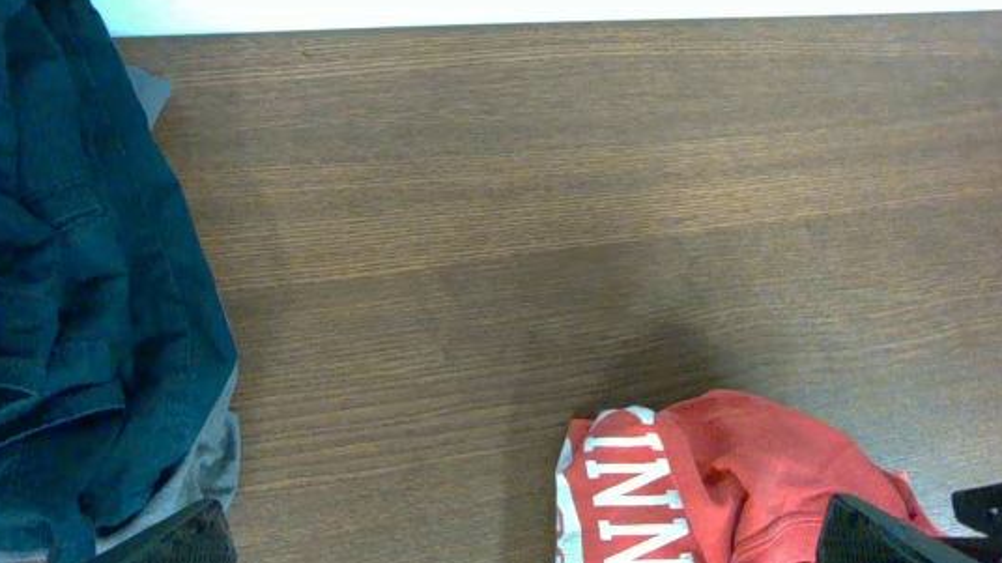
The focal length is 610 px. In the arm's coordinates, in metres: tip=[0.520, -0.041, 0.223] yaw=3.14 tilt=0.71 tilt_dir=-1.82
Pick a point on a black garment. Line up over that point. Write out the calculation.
Black garment: at (83, 345)
Going straight down, the gripper lands at: (437, 476)
Error right in the image ≈ -0.142 m
Error up in the image ≈ 0.051 m
Image right, in the arm's axes = (cos(yaw), sin(yaw)) = (cos(3.14), sin(3.14)) = (-1.000, 0.002)
Image up, in the arm's axes = (-sin(yaw), cos(yaw)) = (-0.002, -1.000)
Move = error right × image right + error up × image up = -0.142 × (-1.000, 0.002) + 0.051 × (-0.002, -1.000) = (0.142, -0.051) m
Target = tip + move = (0.520, -0.041) + (0.142, -0.051) = (0.662, -0.092) m
Length of the move = √(0.142² + (-0.051)²) = 0.151 m
Lined up already (within 0.02 m)? 0.151 ≥ 0.02, so no
